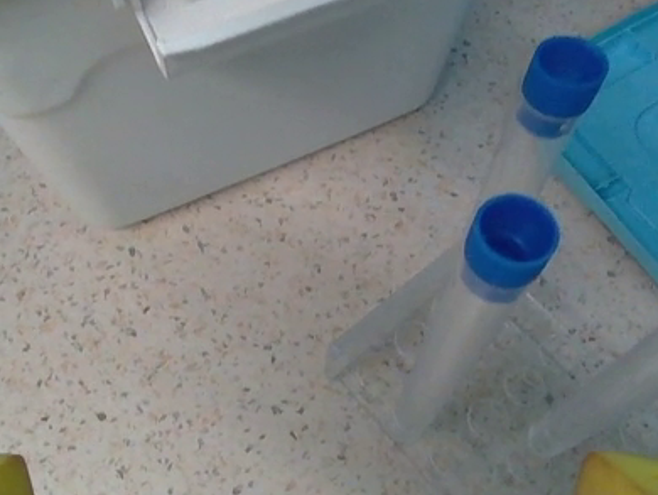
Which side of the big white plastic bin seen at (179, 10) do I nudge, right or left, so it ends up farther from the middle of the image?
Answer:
right
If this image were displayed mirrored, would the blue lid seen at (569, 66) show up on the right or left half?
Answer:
left
